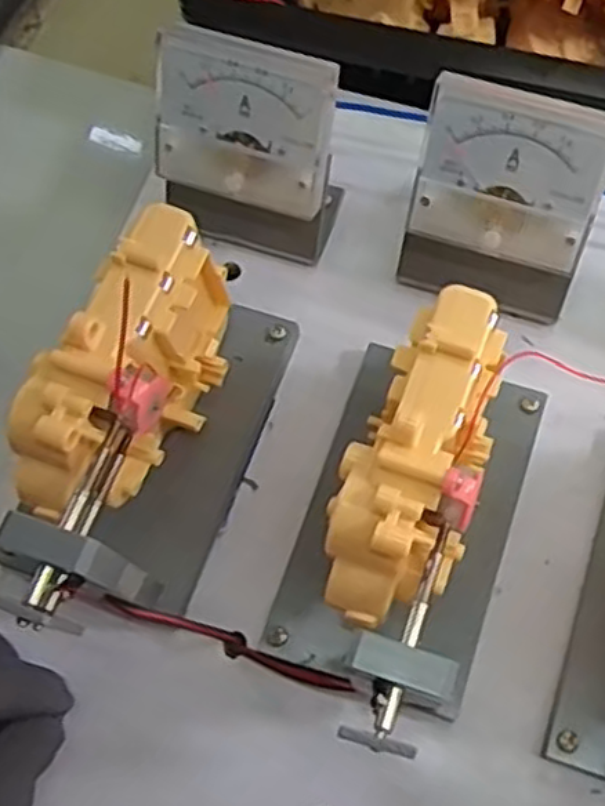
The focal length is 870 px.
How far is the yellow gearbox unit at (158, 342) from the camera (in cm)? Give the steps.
Edge pixels: (209, 249), (27, 508)
Actual size ≈ 10.4 cm
Size in the image = √((209 - 27)² + (508 - 249)²) = 317 px
Distance = focal length × actual size / size in the image = 870 × 10.4 / 317 = 28.5 cm
